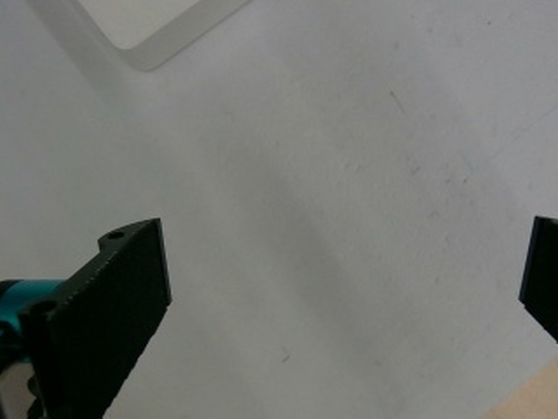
**Question:** Is the power strip @ <150, 27> more than 4 inches from where the picture was taken?
**Answer:** yep

**Question:** Tell me the distance between the camera and the surface at <482, 28>. Round it. Use a full sentence.
**Answer:** The range from the camera to the surface at <482, 28> is 8 inches.

**Question:** What's the range from the camera to the surface at <407, 257>? Round it. Use a full sentence.
**Answer:** In camera coordinates, the surface at <407, 257> has a depth of 8 inches.

**Question:** Give me the range from the camera to the surface at <28, 110>. Round it. Use a full sentence.
**Answer:** The camera's distance to the surface at <28, 110> comes out to 8 inches.

**Question:** how far away is the surface at <28, 212> from the camera in this shot
Round it. Use a full sentence.
**Answer:** The camera's distance to the surface at <28, 212> comes out to 8 inches.

**Question:** Distance of the surface at <187, 323> from the lens? Round it. Use a full sentence.
**Answer:** Relative to the camera, the surface at <187, 323> sits at a depth of 8 inches.

**Question:** Camera distance of the surface at <100, 159>? Round it. Use a full sentence.
**Answer:** Measured from the camera, the surface at <100, 159> is 8 inches away.

